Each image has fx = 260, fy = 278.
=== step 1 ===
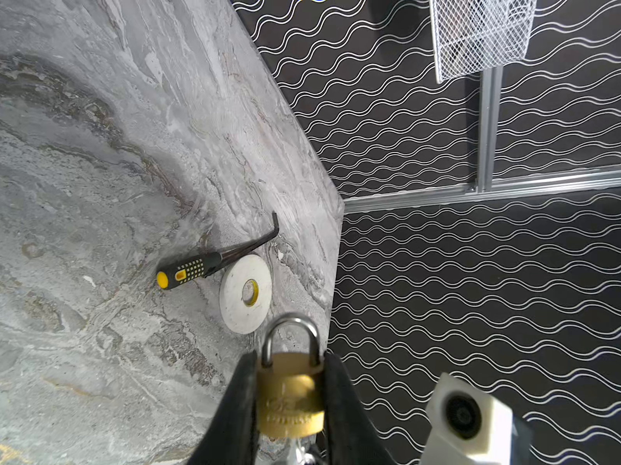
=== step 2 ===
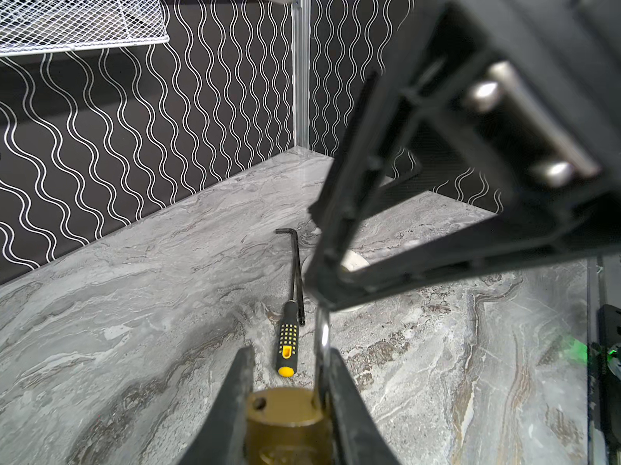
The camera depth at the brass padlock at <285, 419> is 7.4 centimeters.
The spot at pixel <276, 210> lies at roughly 57.8 centimeters from the camera.
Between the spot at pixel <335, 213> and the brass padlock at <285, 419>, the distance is 5.5 centimeters.
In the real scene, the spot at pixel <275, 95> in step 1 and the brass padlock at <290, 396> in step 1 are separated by 57.7 centimeters, point to point.
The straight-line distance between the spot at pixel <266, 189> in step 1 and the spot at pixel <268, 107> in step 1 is 16.2 centimeters.
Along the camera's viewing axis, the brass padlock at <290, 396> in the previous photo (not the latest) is 7.6 centimeters out.
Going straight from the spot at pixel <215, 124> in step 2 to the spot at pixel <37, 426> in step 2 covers 58.5 centimeters.
